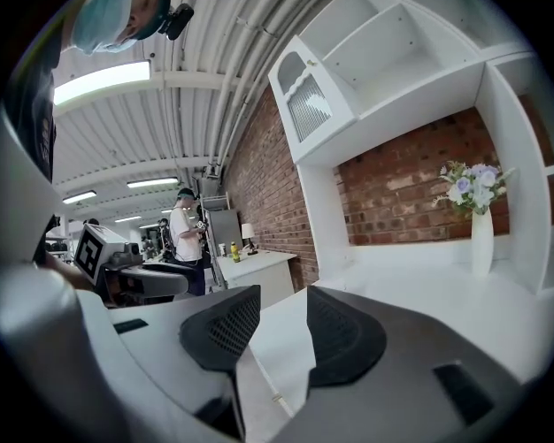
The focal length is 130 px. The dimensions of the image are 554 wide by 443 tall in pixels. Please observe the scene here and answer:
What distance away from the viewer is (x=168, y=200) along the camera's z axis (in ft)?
12.47

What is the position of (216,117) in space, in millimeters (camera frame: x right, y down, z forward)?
(-803, -1366, 1409)

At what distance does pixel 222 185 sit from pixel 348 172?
360.1cm

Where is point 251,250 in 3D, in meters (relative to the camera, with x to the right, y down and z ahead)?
(-0.319, 0.369, 1.654)

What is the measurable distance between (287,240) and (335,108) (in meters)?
1.12

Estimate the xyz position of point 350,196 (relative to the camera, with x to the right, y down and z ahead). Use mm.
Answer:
(406, -137, 672)

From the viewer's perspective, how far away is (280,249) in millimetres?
1434

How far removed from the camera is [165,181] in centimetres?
255.9

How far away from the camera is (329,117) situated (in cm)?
35.7

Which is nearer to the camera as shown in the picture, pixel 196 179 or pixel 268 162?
pixel 268 162

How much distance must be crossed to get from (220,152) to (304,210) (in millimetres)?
2083

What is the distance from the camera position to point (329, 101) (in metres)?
0.33

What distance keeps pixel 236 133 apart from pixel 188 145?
1264 millimetres

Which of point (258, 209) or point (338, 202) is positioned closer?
point (338, 202)

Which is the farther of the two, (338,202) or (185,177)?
(185,177)

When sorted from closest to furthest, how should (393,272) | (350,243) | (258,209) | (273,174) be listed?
(393,272), (350,243), (273,174), (258,209)

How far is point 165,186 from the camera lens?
3398 mm

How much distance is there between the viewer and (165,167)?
2405 millimetres

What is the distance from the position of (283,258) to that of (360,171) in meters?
0.87

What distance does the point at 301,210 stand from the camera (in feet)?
3.44

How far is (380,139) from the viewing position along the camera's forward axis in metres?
0.39

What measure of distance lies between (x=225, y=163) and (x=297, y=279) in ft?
9.81

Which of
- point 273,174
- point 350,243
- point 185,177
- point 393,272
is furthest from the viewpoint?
point 185,177
